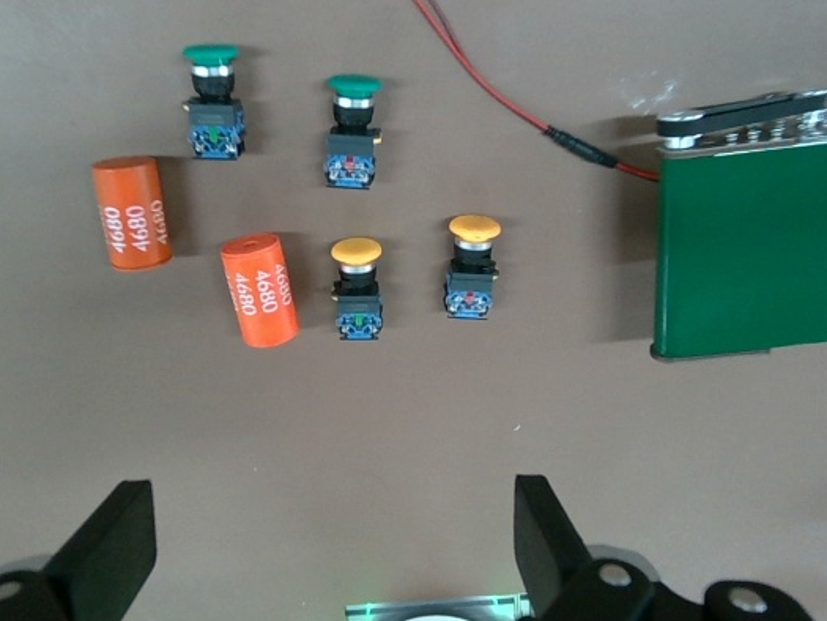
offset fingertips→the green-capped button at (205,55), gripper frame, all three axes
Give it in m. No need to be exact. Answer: 0.11 to the left / 0.18 up / 0.27 forward
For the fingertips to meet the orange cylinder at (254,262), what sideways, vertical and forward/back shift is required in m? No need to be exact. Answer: 0.08 to the left / 0.03 up / 0.30 forward
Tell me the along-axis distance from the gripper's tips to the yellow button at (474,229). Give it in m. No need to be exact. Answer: 0.30
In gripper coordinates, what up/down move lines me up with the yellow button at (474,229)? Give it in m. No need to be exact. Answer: 0.06 up
